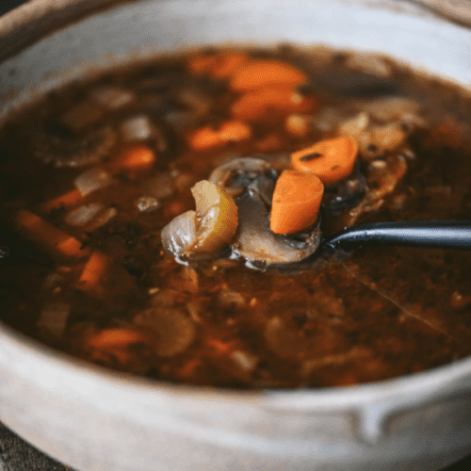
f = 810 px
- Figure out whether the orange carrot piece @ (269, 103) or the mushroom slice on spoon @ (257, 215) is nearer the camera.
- The mushroom slice on spoon.
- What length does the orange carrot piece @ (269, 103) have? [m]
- It's about 0.03 meters long.
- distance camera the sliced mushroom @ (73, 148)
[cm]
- Around 31 centimeters.
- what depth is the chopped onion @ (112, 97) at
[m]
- About 0.34 meters from the camera.
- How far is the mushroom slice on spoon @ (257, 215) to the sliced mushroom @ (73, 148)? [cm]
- The distance is about 8 centimeters.
